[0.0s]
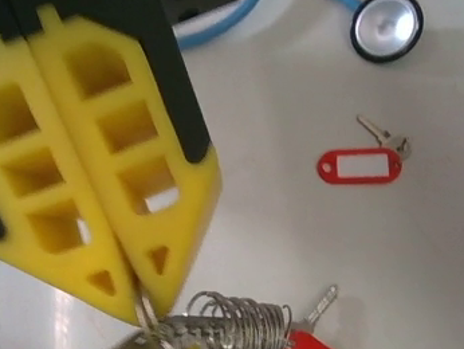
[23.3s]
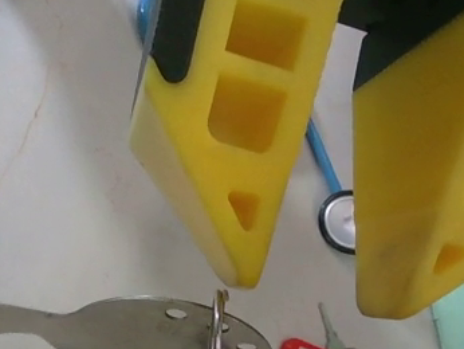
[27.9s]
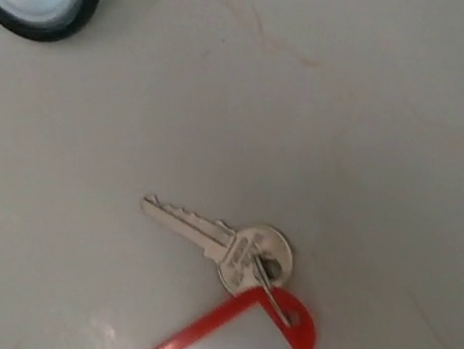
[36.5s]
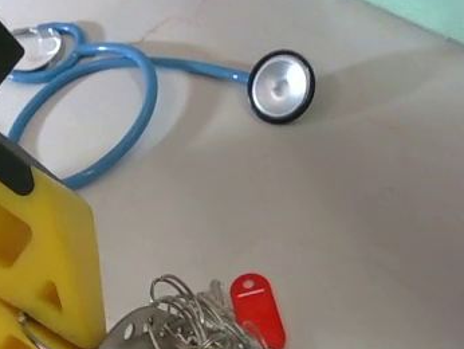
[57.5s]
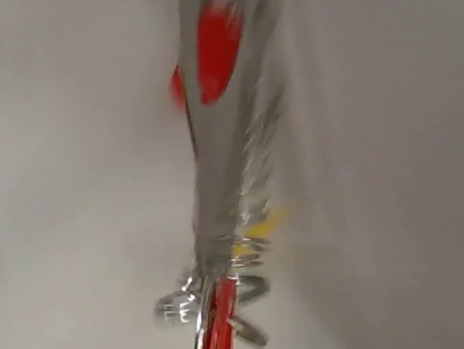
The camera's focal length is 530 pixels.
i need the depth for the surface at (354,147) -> 22.1cm.
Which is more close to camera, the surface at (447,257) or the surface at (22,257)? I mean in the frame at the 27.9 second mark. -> The surface at (447,257).
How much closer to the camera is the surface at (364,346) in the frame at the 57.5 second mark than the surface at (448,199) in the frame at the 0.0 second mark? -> 10.7cm.
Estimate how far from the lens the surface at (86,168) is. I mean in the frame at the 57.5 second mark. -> 19.5cm.
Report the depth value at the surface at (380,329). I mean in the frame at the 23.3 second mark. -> 35.3cm.
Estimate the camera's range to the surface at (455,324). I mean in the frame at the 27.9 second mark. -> 11.3cm.
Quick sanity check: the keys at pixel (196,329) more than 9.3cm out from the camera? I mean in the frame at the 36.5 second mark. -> Yes.
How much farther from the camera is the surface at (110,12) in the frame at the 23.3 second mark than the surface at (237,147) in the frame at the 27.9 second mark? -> 20.5cm.
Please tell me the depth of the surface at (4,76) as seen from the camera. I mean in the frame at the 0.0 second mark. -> 9.9cm.
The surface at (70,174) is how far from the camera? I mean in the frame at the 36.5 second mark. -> 36.2cm.
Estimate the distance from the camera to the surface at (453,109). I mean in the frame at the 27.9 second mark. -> 11.4cm.
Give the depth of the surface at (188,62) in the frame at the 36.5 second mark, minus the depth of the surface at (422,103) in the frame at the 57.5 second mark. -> 15.3cm.
